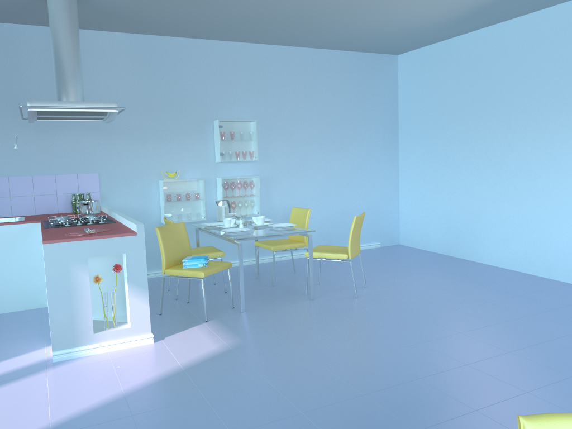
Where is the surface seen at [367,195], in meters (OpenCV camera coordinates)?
(1.06, -0.25, 6.42)

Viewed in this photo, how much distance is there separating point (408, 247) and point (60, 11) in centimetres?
472

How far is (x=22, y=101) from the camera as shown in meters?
4.58

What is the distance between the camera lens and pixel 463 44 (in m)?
5.46

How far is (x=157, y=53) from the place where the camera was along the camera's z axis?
5088 millimetres

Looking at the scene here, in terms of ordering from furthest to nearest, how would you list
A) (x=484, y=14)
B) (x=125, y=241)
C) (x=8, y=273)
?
(x=484, y=14) → (x=8, y=273) → (x=125, y=241)

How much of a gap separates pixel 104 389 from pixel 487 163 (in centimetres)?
428

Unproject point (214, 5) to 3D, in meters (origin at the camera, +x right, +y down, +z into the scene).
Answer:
(-0.61, -1.76, 4.18)

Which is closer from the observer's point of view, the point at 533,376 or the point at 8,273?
the point at 533,376

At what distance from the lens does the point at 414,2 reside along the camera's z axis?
4.28m

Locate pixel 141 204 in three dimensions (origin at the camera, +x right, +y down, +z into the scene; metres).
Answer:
(-1.50, -0.10, 5.14)

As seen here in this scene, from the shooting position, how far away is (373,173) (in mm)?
6437

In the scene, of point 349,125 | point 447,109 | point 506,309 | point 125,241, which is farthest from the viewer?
point 349,125

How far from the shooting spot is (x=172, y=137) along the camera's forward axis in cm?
523

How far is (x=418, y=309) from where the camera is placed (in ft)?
12.6

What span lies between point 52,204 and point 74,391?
2612mm

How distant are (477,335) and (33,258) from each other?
3543 mm

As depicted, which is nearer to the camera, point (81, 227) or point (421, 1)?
point (81, 227)

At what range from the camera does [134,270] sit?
10.6 ft

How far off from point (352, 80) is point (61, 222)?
3889 millimetres

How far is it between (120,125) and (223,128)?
3.45ft

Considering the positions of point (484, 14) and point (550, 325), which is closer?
point (550, 325)

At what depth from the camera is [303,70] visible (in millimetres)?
5855
